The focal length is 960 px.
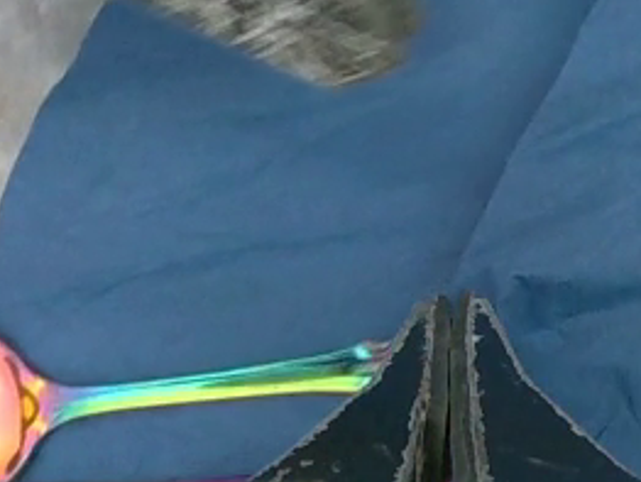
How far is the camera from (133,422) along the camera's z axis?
20.5cm

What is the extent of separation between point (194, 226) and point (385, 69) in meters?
0.080

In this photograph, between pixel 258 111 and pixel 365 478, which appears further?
pixel 258 111

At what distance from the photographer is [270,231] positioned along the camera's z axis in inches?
7.52

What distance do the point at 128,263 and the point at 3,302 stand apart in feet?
0.114

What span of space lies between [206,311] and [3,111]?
72 millimetres

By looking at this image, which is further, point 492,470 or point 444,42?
point 444,42

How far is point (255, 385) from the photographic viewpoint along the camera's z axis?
7.53 inches

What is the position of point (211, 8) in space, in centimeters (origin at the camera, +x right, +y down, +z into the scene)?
(-1.4, -3.0, 12.6)

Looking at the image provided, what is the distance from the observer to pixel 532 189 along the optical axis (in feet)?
0.541

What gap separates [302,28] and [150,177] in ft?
0.288

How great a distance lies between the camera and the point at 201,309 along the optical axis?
0.198 m

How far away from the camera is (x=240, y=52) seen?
19.6 cm

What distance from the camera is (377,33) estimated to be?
0.407 ft

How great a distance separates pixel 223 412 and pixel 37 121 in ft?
0.257

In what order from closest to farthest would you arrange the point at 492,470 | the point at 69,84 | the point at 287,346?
the point at 492,470 < the point at 287,346 < the point at 69,84

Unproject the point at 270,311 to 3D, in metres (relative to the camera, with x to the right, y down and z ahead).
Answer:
(-0.009, 0.014, 0.190)

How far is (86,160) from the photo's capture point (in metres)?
0.213

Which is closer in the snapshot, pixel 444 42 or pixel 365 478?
pixel 365 478

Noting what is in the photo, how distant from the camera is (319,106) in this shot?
0.612 feet

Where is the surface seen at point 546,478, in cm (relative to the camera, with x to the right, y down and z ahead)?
(1.9, 2.0, 8.0)

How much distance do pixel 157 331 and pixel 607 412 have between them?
0.305ft

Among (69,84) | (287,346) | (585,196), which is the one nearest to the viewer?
(585,196)
